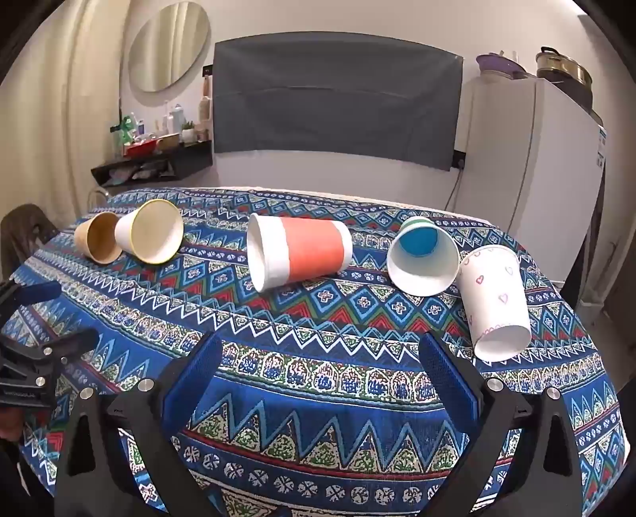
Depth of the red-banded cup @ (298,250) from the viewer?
Roughly 0.209 metres.
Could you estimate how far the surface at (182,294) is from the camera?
Roughly 0.220 metres.
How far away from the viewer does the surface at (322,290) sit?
Roughly 0.240 metres.
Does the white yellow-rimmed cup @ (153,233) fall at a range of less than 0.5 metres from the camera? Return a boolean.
True
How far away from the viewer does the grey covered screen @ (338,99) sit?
Roughly 0.900 metres.
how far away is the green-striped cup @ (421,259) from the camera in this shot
Roughly 0.289 metres.
